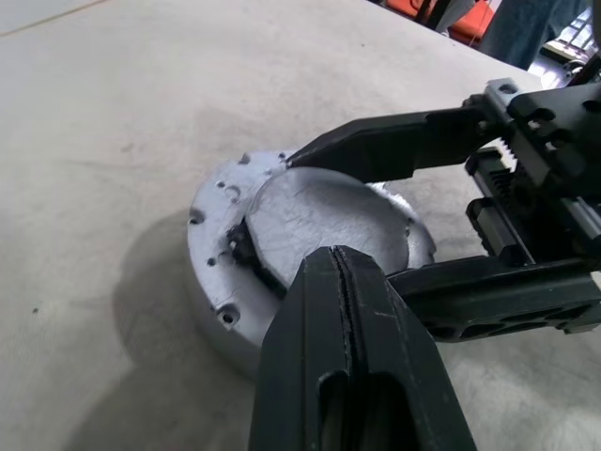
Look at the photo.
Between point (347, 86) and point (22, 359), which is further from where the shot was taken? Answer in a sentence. Measured from the camera, the farther of point (22, 359) and point (347, 86) is point (347, 86).
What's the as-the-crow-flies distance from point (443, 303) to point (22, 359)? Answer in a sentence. As the crow flies, point (443, 303) to point (22, 359) is 4.6 in.
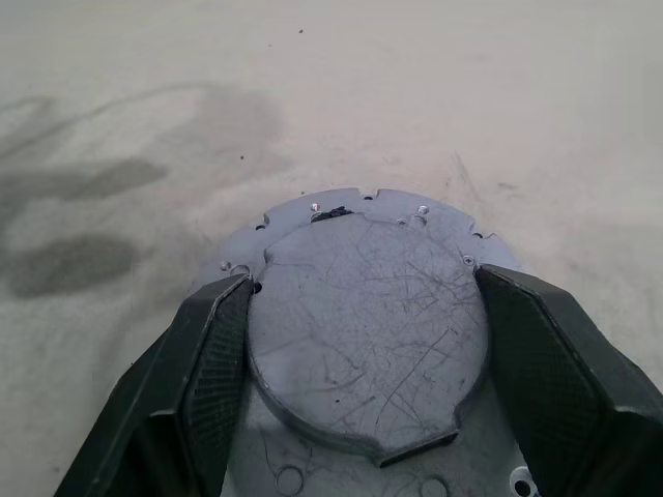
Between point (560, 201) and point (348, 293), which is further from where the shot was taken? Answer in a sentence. Measured from the camera, the farther of point (348, 293) and point (560, 201) is point (560, 201).
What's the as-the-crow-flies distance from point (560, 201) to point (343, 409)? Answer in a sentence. As the crow flies, point (560, 201) to point (343, 409) is 4.9 in.
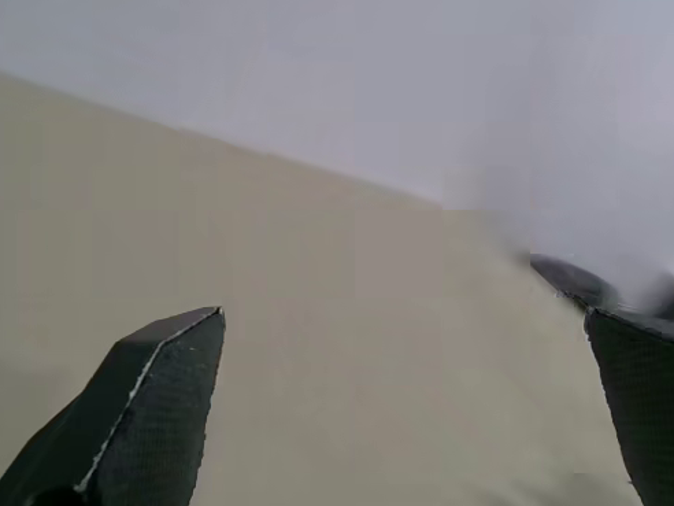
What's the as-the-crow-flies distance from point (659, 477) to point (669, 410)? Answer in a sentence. As the crow flies, point (659, 477) to point (669, 410) is 0.4 in.
